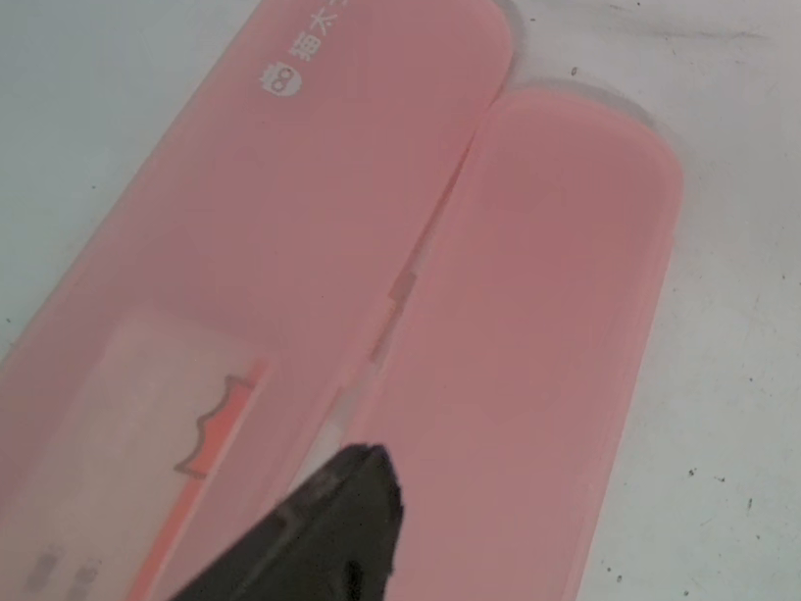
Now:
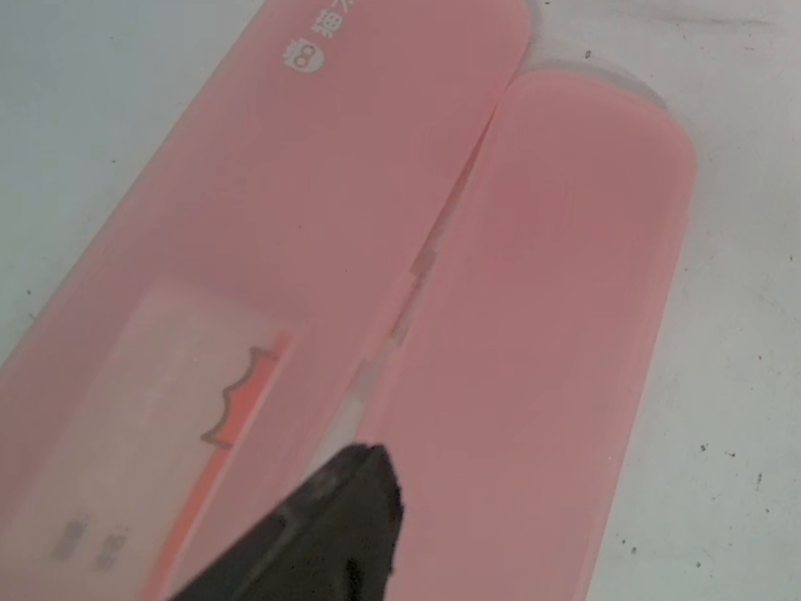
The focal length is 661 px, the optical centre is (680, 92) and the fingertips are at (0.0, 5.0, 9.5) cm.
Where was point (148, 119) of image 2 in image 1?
[128, 144]
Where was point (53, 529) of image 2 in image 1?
[27, 561]
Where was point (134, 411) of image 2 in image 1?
[108, 441]
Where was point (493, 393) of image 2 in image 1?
[474, 417]
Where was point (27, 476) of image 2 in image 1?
[0, 508]
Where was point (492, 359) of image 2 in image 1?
[473, 382]
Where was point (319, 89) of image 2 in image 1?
[297, 112]
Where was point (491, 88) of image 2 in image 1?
[473, 108]
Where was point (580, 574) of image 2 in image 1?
out of view
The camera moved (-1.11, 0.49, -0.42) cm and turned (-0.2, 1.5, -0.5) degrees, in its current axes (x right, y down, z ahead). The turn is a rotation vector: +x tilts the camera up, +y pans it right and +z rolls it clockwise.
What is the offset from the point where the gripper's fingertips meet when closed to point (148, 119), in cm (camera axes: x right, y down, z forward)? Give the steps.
In image 1: (128, 144)
Lens distortion: small
Without the rotation = (128, 144) rotated by (0.2, -1.5, 0.5) degrees = (98, 138)
Shift in x = 98 - 148 = -50 px
Pixels from centre = 98 - 680 = -582 px
Depth = (focal length * move right - pixels from centre * move ahead) / shift = (661 * (-1.11) - (-582) * (-0.42)) / (-50) = (-733.71 - 244.44) / (-50) = -978.15 / (-50) = 19.6 cm
Right of the camera: about -15.9 cm
Down from the camera: about 0.7 cm
Offset = (right, down, depth) - fingertips = (-15.9, 0.7, 19.6) - (0.0, 5.0, 9.5) = (-15.9, -4.3, 10.1) cm
Between the fingers? no
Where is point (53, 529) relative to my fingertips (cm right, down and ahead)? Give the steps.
In image 1: (27, 561)
Lens distortion: small
Without the rotation = (27, 561) rotated by (0.2, -1.5, 0.5) degrees = (-11, 564)
Shift in x = -11 - 53 = -64 px
Pixels from centre = -11 - 680 = -691 px
Depth = (focal length * move right - pixels from centre * move ahead) / shift = (661 * (-1.11) - (-691) * (-0.42)) / (-64) = (-733.71 - 290.22) / (-64) = -1023.93 / (-64) = 16.0 cm
Right of the camera: about -15.3 cm
Down from the camera: about 10.0 cm
Offset = (right, down, depth) - fingertips = (-15.3, 10.0, 16.0) - (0.0, 5.0, 9.5) = (-15.3, 5.0, 6.5) cm
Between the fingers? no
